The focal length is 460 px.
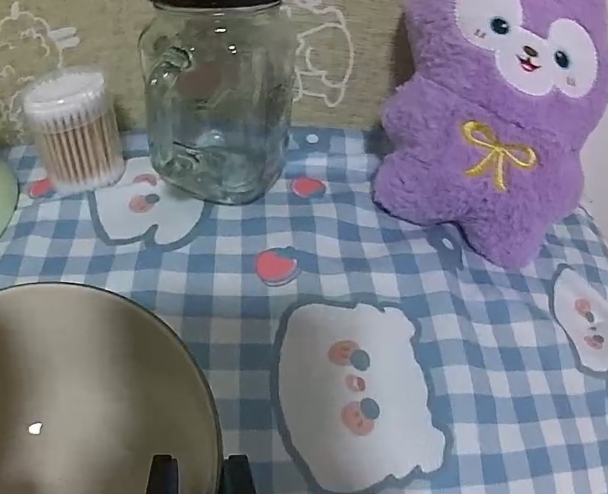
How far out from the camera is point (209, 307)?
0.738 ft

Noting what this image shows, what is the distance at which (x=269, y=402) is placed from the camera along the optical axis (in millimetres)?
192

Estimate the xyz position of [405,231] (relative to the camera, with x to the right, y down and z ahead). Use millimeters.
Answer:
(64, -12, 284)

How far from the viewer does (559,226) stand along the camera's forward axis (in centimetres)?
32.5

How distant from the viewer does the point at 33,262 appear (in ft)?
0.76

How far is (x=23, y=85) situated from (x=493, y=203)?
0.33 m

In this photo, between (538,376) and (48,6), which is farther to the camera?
(48,6)

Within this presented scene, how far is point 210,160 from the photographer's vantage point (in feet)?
0.84

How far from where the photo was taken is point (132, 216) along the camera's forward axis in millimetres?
265

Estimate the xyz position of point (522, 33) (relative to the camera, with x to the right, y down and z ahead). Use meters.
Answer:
(0.128, -0.125, 0.218)

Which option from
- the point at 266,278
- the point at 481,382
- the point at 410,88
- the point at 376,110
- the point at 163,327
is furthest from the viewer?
the point at 376,110

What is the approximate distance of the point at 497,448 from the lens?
192 mm

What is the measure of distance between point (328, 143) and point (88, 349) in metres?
0.25

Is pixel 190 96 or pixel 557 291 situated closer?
pixel 190 96

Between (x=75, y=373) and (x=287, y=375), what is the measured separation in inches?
3.80

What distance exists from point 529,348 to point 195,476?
0.20 metres

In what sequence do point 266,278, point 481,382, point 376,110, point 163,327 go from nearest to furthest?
point 163,327
point 481,382
point 266,278
point 376,110

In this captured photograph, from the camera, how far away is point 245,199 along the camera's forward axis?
282mm

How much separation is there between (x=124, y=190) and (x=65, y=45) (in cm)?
12.1

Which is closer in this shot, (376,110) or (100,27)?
(100,27)

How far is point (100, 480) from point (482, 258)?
24.8cm

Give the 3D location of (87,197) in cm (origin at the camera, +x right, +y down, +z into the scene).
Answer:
(-13.6, -3.7, 27.3)

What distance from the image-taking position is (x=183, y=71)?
213mm
